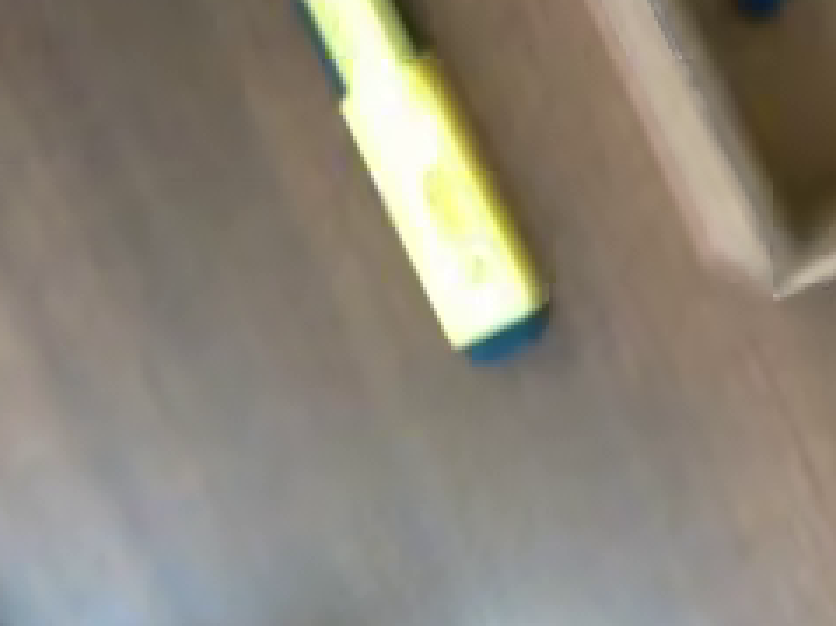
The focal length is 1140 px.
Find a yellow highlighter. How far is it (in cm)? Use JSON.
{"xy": [421, 155], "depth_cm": 30.6}
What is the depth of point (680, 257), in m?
0.325
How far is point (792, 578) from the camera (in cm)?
33.1
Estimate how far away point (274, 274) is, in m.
0.324
